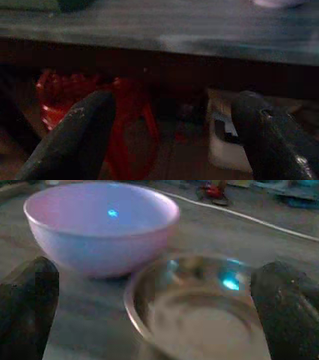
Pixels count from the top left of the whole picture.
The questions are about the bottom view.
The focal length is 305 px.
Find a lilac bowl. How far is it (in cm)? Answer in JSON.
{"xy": [101, 226], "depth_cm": 36.3}
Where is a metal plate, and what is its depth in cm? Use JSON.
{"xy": [206, 315], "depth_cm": 23.8}
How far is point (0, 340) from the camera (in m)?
0.062
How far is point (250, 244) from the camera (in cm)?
36.9
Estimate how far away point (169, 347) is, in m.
0.195
